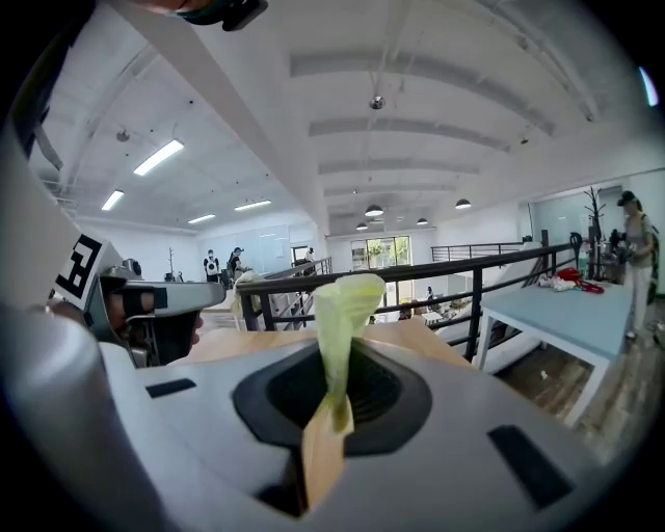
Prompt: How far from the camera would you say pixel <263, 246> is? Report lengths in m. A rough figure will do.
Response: 5.2 m.

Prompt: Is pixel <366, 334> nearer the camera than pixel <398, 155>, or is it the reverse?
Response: Pixel <366, 334>.

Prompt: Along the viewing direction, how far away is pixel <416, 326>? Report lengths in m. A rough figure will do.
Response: 0.7 m.

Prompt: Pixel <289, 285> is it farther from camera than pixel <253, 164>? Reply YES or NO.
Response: NO.

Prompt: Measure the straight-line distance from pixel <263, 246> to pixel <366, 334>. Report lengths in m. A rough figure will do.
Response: 5.4 m.

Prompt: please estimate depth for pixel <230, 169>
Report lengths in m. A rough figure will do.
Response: 3.4 m.

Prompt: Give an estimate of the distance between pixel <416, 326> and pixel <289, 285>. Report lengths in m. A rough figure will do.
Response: 0.7 m.

